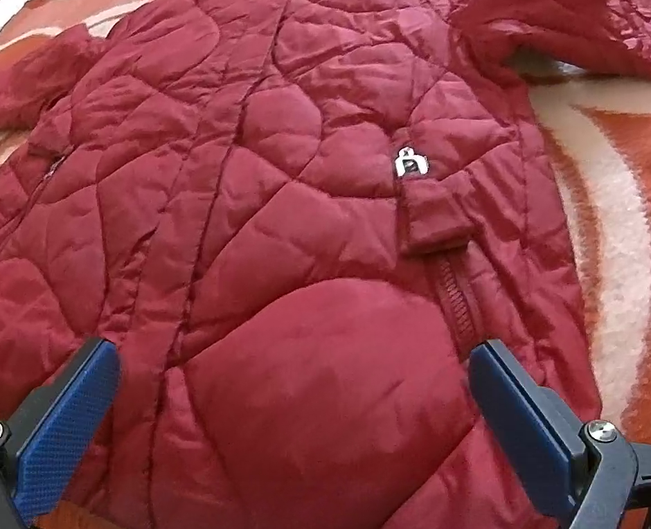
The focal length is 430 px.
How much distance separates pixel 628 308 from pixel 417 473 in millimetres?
160

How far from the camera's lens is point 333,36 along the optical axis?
0.967 feet

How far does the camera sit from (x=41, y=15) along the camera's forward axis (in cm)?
62.4

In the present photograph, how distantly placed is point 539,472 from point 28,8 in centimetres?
112.2

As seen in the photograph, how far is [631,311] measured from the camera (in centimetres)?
20.6

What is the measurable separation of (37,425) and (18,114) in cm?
51.1

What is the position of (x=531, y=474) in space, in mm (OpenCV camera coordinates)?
(47, 48, 80)

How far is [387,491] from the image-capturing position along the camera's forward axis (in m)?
0.160

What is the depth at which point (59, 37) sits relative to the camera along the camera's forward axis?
428 millimetres

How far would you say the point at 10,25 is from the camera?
0.632 metres

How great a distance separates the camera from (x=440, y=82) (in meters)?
0.266

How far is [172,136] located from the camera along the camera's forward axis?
0.275 m

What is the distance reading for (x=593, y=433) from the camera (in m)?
0.071

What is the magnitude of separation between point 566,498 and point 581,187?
24.2cm

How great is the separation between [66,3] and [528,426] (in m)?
0.963

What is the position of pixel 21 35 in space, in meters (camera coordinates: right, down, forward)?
(-0.596, -0.438, 0.590)

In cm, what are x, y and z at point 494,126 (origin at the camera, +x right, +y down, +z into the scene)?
(10.7, -8.3, 24.2)

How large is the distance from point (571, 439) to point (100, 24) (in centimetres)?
75.7
